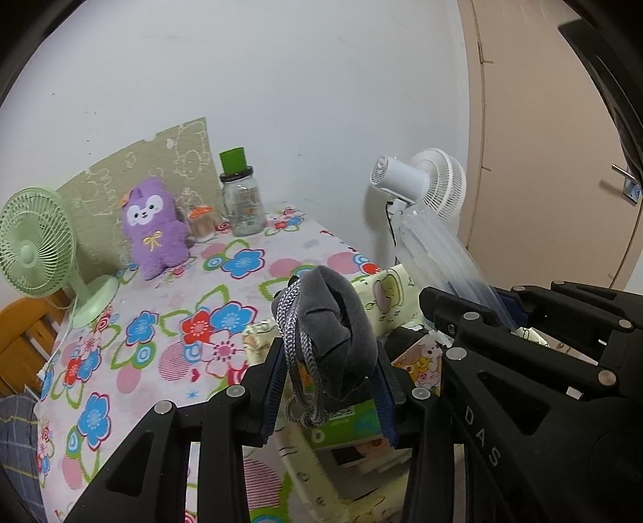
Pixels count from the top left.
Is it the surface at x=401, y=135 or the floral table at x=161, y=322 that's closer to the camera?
The floral table at x=161, y=322, I think.
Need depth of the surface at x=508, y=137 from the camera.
Looks like 0.66 meters.
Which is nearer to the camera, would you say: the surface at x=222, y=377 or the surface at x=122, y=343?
I'd say the surface at x=222, y=377.
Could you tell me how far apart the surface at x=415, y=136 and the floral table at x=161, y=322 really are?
roughly 0.95 meters
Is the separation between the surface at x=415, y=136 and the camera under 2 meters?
Yes.
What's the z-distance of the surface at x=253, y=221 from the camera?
Roughly 0.49 meters.
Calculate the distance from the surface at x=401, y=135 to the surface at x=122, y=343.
~0.96 meters
